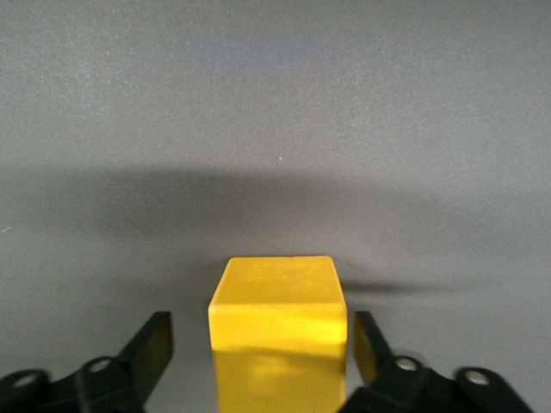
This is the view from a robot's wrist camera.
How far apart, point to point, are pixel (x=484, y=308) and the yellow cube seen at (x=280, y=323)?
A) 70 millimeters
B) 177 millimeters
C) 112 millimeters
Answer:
C)
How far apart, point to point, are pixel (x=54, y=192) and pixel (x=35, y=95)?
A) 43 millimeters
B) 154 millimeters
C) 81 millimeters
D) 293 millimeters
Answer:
A)
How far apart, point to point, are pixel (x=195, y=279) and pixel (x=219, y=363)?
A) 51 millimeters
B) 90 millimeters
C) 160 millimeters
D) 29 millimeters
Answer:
A)
